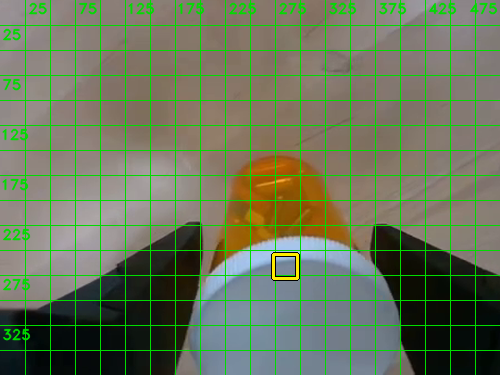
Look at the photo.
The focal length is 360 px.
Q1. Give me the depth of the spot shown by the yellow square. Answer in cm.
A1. 6.9cm

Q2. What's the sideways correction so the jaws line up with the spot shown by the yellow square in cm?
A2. Left 0.5cm

